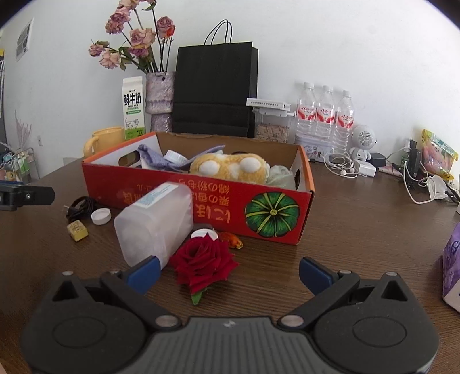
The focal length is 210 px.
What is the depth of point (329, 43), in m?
0.476
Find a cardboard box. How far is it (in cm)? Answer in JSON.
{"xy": [201, 201], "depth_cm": 24.3}
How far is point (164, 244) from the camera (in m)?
0.184
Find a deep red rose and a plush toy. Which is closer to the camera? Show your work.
Deep red rose: pixel (205, 260), depth ≈ 17.5 cm
Plush toy: pixel (230, 168), depth ≈ 26.1 cm
Depths: 17.5 < 26.1
Answer: deep red rose
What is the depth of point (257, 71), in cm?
56.1
